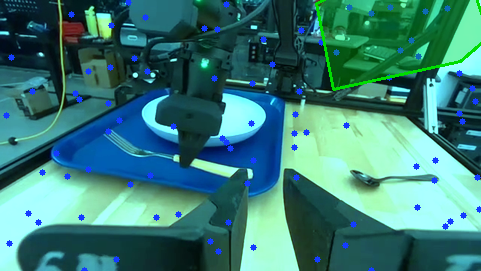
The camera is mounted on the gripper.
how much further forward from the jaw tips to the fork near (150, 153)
~0.285 metres

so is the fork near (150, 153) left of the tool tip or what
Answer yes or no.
yes

